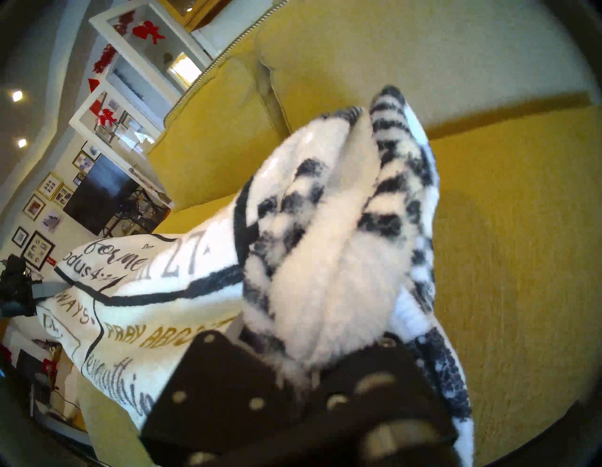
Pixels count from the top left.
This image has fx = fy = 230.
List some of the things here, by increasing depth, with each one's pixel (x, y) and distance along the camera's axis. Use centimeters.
- red cupid decoration: [142, 31]; 145.7 cm
- framed picture: [112, 103]; 259.1 cm
- red cupid decoration: [105, 115]; 265.7 cm
- framed picture: [126, 120]; 279.7 cm
- framed picture: [105, 134]; 281.3 cm
- flat screen television: [98, 198]; 356.8 cm
- framed picture: [94, 152]; 356.9 cm
- framed picture: [83, 162]; 358.6 cm

